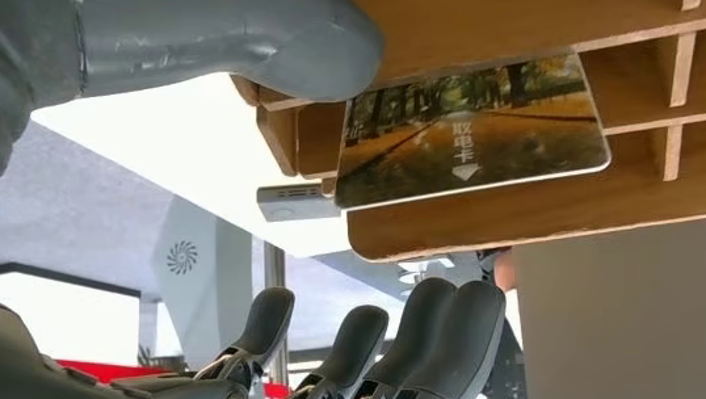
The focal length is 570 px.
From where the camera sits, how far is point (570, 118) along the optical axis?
0.105m

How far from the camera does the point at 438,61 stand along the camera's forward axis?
125 millimetres

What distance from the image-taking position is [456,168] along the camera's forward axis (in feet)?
0.347

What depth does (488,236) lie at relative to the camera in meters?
0.157

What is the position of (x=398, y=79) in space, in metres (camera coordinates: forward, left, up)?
(0.126, -0.010, 0.026)

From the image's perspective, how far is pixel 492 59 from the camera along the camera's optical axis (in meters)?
0.121

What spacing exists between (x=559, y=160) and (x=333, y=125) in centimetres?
7.4

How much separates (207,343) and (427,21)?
48.57 inches

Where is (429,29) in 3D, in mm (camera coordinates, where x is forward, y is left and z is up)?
(129, -17, 37)

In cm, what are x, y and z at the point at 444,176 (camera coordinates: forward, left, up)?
(10.5, -1.7, 0.4)

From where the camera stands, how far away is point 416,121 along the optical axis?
0.389 ft

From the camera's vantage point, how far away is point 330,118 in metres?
0.160

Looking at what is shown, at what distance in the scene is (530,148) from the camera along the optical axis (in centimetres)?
10.3

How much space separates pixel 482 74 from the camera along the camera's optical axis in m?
0.123
